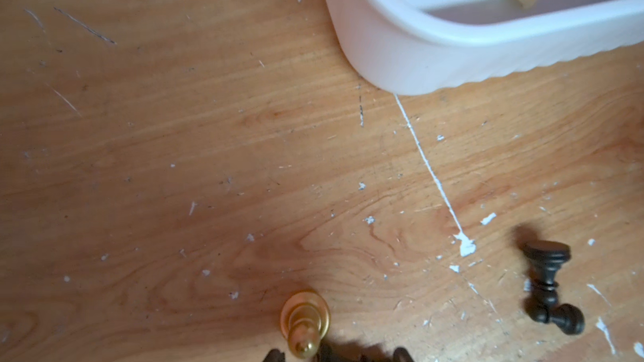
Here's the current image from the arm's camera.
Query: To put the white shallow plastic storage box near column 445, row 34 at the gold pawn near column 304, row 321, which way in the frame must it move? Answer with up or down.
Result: down
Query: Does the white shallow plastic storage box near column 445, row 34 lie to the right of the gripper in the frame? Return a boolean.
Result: True
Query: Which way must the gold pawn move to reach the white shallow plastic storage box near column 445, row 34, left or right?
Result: right
